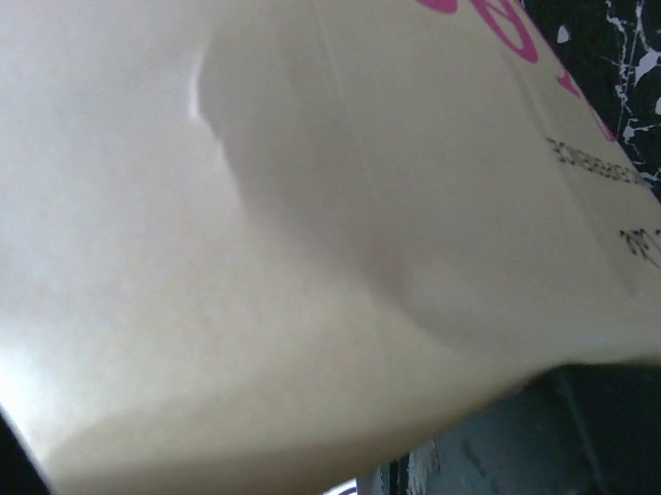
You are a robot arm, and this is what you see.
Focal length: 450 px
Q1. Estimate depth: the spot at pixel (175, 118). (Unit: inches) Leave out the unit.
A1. 2.2

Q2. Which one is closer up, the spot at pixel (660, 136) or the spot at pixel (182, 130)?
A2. spot at pixel (182, 130)

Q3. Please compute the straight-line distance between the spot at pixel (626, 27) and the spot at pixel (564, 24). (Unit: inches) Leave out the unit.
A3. 0.8

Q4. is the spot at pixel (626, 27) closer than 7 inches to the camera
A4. Yes

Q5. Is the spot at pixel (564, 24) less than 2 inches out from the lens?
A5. No

